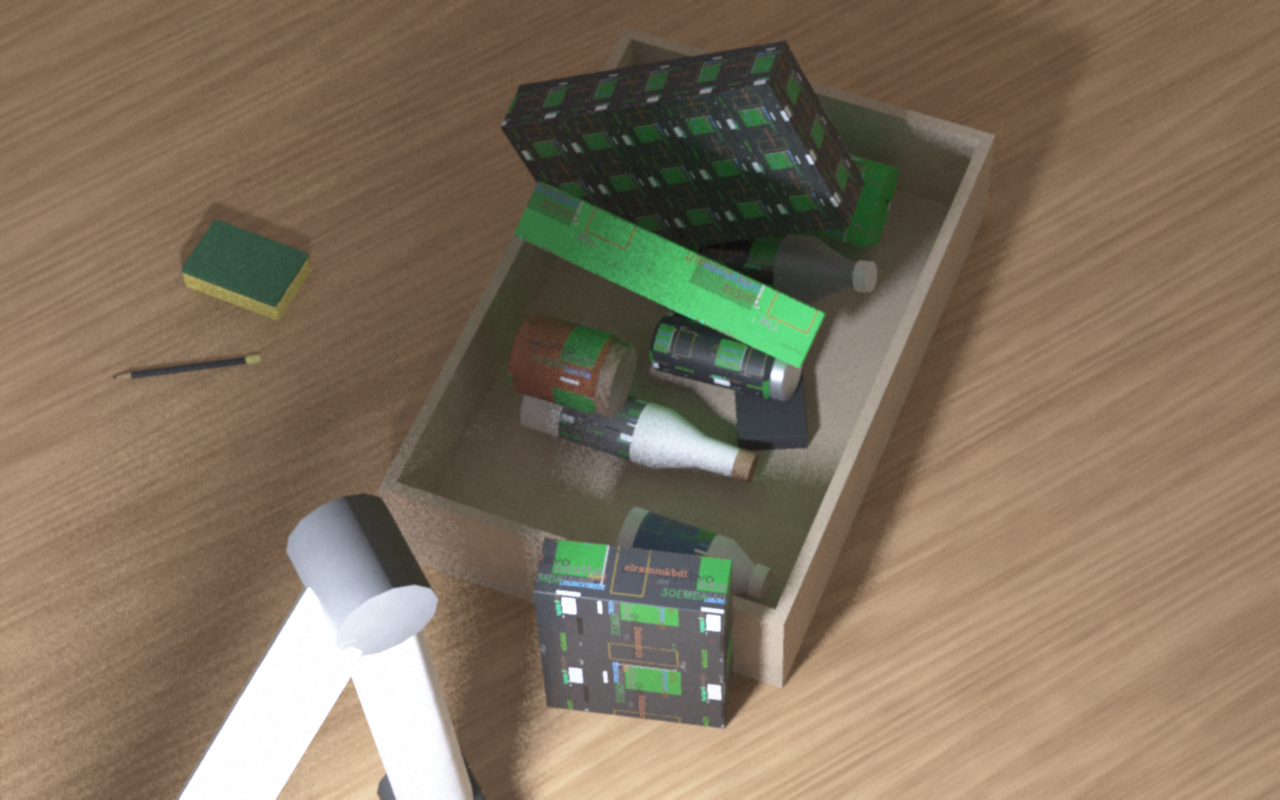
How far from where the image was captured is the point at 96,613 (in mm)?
2781

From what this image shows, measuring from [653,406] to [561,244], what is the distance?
0.830ft

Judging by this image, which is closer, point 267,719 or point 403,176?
point 267,719

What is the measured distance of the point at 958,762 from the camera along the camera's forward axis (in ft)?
8.755

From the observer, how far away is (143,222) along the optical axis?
3.040 metres

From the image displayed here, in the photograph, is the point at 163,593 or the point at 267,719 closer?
the point at 267,719

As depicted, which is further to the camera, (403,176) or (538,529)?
(403,176)

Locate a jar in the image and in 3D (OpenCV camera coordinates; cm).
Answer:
(719,359), at (7.7, -3.9, 283.5)

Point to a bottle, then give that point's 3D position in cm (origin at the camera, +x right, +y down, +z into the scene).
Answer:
[641,436], at (0.1, 3.5, 280.8)

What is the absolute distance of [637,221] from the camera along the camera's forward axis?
2882 millimetres

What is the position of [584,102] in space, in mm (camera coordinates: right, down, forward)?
(-53, -284, 2796)

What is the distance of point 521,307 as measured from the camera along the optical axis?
292.4 cm

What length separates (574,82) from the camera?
282.7 centimetres

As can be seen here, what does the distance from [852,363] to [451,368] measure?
1.353 ft

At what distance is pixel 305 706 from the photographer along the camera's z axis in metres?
2.140

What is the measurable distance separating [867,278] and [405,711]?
0.782 m

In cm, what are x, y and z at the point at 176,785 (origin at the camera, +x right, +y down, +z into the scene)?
(-42.4, 35.3, 267.8)

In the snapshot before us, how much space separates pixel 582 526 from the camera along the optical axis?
281.6cm

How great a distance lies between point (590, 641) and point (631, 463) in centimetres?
30.5
